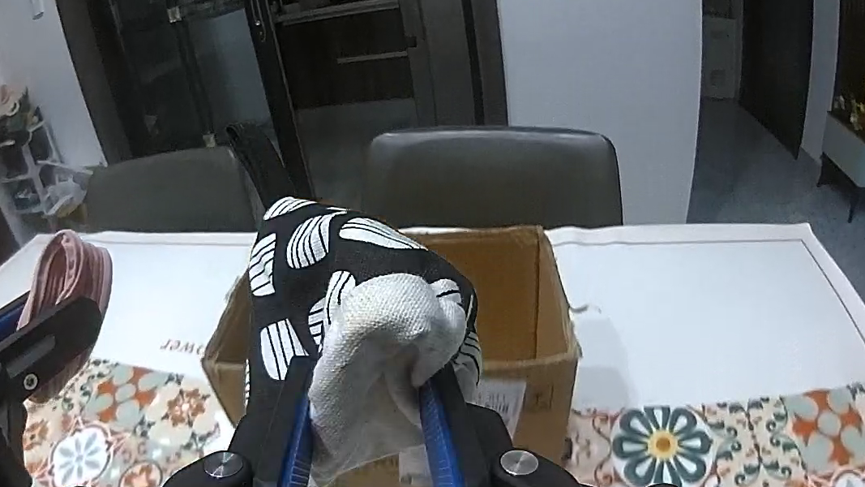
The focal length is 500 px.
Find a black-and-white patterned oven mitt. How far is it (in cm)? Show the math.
Pixel: (335, 258)
Opposite edges: (364, 216), (364, 463)
Size in the image = 463 − 216 = 247 px
Actual size ≈ 6.4 cm
Depth = focal length × actual size ÷ size in the image = 500 × 6.4 ÷ 247 = 13.0 cm
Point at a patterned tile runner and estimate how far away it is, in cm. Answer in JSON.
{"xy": [118, 427], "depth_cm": 45.3}
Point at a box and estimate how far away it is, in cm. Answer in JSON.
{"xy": [524, 321], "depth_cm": 41.1}
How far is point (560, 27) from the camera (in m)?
1.18
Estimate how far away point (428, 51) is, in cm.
153.8
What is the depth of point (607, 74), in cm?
121.0
